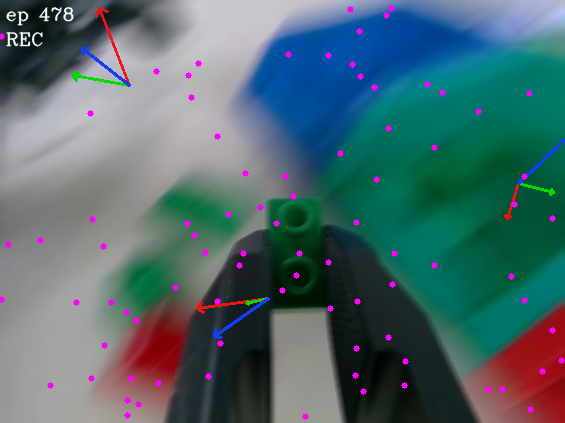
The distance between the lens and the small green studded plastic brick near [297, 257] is 9.1 cm.
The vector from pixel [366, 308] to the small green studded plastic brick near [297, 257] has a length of 3.2 cm.
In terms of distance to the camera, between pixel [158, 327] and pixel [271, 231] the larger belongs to pixel [158, 327].
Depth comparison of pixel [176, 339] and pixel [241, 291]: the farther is pixel [176, 339].
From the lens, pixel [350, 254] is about 7.5 cm away.
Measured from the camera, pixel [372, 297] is 6.4 cm away.
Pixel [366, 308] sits 6.2 cm from the camera.
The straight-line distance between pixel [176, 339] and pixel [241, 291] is 11.8 cm.
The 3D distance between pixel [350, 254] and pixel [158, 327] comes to 12.8 cm.
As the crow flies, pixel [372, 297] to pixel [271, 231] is 3.8 cm.
